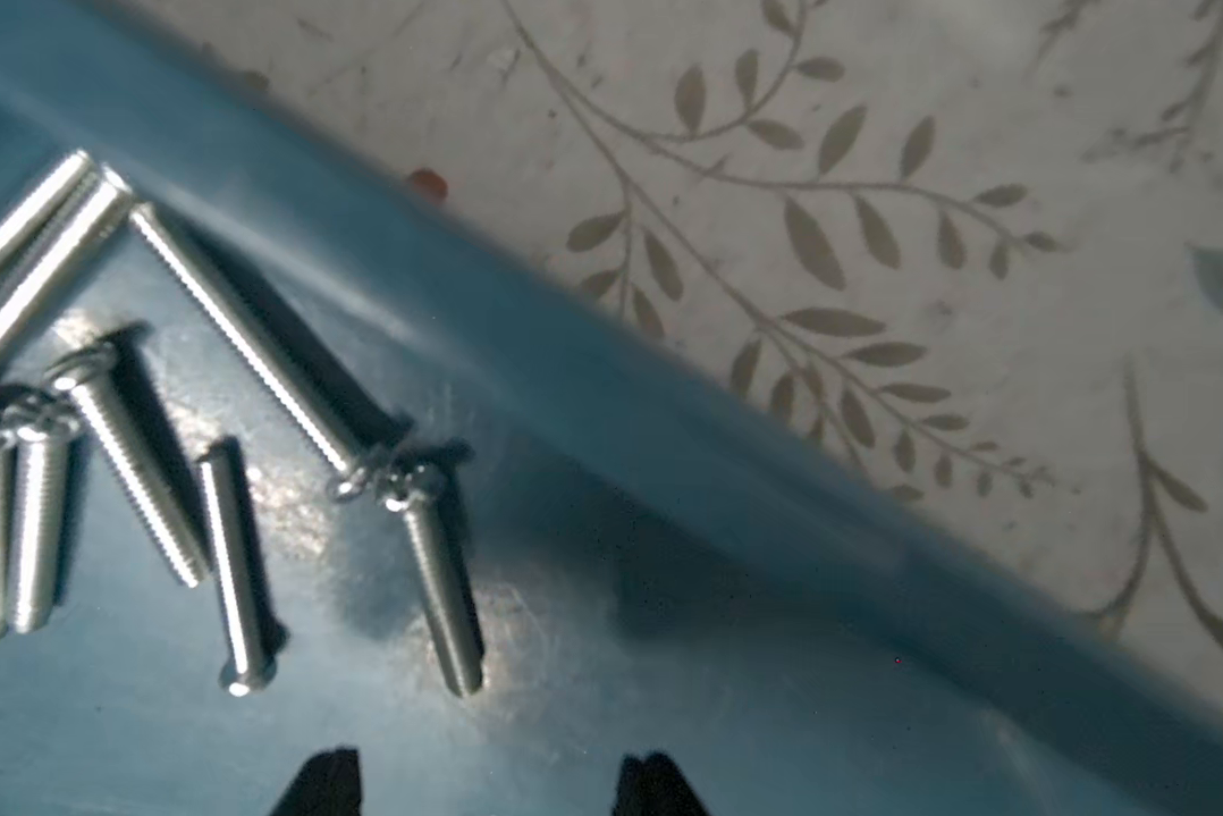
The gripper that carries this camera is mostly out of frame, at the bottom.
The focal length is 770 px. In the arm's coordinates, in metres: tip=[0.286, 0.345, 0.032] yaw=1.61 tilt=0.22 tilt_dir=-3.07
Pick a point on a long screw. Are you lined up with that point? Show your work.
Long screw: pixel (352, 460)
Where the gripper would land: (508, 683)
Offset right in the image ≈ -0.022 m
Offset up in the image ≈ 0.035 m
Image right, in the arm's axes = (cos(yaw), sin(yaw)) = (cos(1.61), sin(1.61)) = (-0.039, 0.999)
Image up, in the arm's axes = (-sin(yaw), cos(yaw)) = (-0.999, -0.039)
Move = offset right * image right + offset up * image up = -0.022 * (-0.039, 0.999) + 0.035 * (-0.999, -0.039) = (-0.034, -0.023) m
Target = tip + move = (0.286, 0.345) + (-0.034, -0.023) = (0.252, 0.322) m
Distance to move = sqrt((-0.034)^2 + (-0.023)^2) = 0.041 m
Lined up (within 0.02 m)? 0.041 >= 0.02, so no
